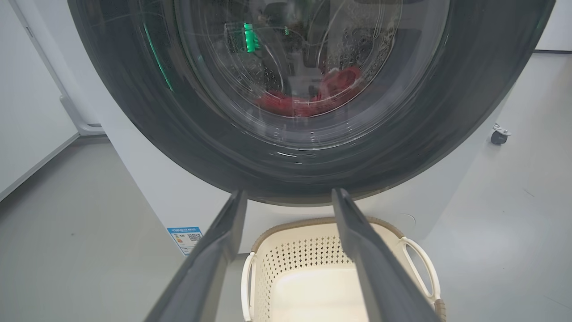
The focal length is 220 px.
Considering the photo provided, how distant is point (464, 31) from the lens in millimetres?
234

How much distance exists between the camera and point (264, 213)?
1.359 ft

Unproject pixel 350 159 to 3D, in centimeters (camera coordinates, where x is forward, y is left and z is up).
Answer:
(32.3, -9.5, 1.7)

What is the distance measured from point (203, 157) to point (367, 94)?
0.264 metres

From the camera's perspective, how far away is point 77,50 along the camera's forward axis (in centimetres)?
23.4

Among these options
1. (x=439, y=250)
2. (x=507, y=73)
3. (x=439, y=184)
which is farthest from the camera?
(x=439, y=250)

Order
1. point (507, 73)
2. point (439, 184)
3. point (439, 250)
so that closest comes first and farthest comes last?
point (507, 73)
point (439, 184)
point (439, 250)

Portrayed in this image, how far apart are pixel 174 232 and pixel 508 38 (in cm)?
60.0

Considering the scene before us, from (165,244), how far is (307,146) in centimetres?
39.4

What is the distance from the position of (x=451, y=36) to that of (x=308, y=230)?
373 mm

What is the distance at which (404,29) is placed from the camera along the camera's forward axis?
279mm

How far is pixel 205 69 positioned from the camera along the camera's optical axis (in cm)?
28.5

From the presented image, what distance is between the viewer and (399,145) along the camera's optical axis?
30.5cm

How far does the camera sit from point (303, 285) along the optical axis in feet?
1.503

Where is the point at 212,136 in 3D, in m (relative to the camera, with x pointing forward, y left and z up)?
(0.306, 0.104, 0.049)

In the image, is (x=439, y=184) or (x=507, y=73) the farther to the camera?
(x=439, y=184)

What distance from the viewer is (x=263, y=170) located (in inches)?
13.11

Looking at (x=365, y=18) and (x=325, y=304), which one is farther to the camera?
(x=325, y=304)

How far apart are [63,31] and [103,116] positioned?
104 mm

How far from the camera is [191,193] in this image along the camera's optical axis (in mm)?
393

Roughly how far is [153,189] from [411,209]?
1.624 feet

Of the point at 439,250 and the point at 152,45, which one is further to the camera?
the point at 439,250

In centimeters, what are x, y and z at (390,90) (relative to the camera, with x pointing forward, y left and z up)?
(30.7, -14.8, 11.5)
